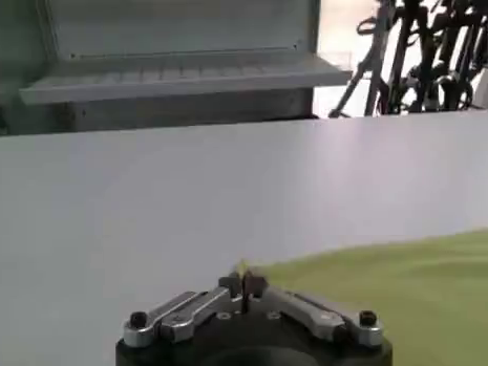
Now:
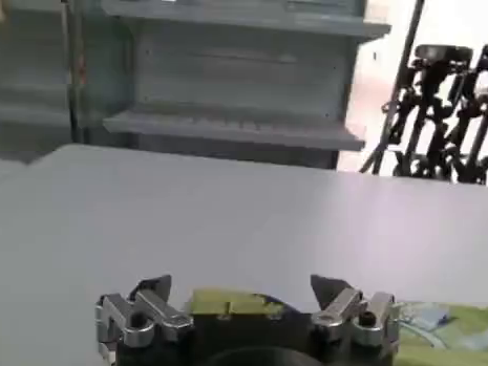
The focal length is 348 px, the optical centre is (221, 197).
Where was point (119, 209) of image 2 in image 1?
[49, 262]
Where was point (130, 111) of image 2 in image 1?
[54, 75]
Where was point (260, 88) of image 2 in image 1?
[213, 23]
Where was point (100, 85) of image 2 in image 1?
[2, 44]
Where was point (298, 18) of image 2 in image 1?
out of view
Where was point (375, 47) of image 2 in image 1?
out of view
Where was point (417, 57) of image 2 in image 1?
out of view
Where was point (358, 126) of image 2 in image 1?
[332, 54]
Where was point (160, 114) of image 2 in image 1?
[94, 74]
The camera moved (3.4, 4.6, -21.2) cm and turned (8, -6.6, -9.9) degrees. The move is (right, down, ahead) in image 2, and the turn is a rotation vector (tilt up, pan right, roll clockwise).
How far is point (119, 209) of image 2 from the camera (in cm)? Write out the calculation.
Same point in image 1: (49, 262)
Lens distortion: small
Corrected for the turn = (49, 262) rotated by (-8, 6.6, 9.9) degrees = (80, 282)
Disparity in y = 282 - 209 = 73 px
Pixels from centre = 282 - 197 = 85 px
Depth = (focal length * move down - pixels from centre * move ahead) / disparity = (348 * 4.6 - 85 * (-21.2)) / 73 = (1600.8 - (-1802)) / 73 = 3402.8 / 73 = 46.6 cm
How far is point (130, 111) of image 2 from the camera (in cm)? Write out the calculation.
Same point in image 1: (54, 75)
Lens distortion: small
Corrected for the turn = (54, 75) rotated by (-8, 6.6, 9.9) degrees = (124, 110)
Disparity in x = 124 - 130 = -6 px, too small to triangulate
Depth by eye ≈ 133.1 cm
